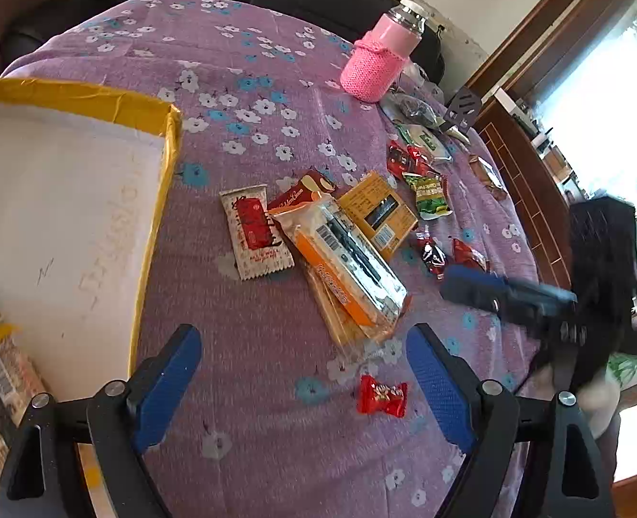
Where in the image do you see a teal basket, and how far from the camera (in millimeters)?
There isn't a teal basket in this view.
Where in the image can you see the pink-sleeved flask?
<379, 57>
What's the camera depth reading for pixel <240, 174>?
It's roughly 236 mm from the lens.
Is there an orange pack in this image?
Yes
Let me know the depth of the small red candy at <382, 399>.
190 mm, roughly.
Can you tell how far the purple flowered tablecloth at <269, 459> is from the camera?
Close to 147 mm.
